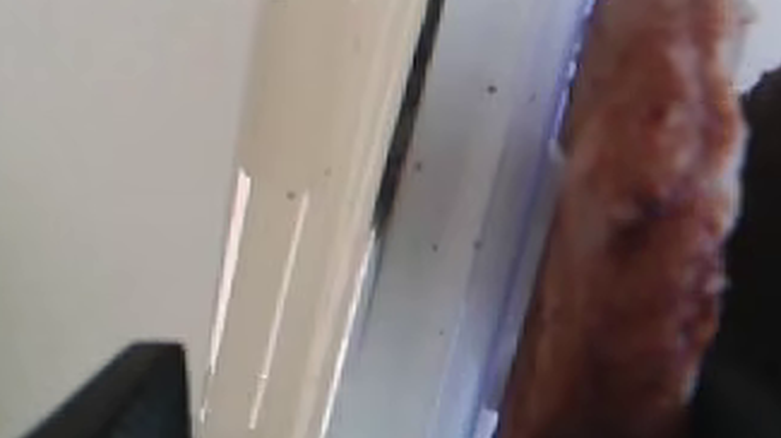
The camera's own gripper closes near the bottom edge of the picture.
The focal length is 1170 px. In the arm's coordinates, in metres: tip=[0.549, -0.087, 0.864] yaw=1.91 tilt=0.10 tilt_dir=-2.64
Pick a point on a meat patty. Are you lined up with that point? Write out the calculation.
Meat patty: at (630, 270)
Going straight down, the gripper lands at: (428, 201)
Error right in the image ≈ 0.018 m
Error up in the image ≈ 0.022 m (measured in the arm's xy plane; from this camera angle, the point appears below the landing spot)
Image right, in the arm's axes = (cos(yaw), sin(yaw)) = (cos(1.91), sin(1.91)) = (-0.333, 0.943)
Image up, in the arm's axes = (-sin(yaw), cos(yaw)) = (-0.943, -0.333)
Move = error right · image right + error up · image up = 0.018 · (-0.333, 0.943) + 0.022 · (-0.943, -0.333) = (-0.027, 0.010) m
Target = tip + move = (0.549, -0.087) + (-0.027, 0.010) = (0.522, -0.077) m
Length of the move = √((-0.027)² + 0.010²) = 0.029 m
Lined up (within 0.02 m)? 0.029 ≥ 0.02, so no
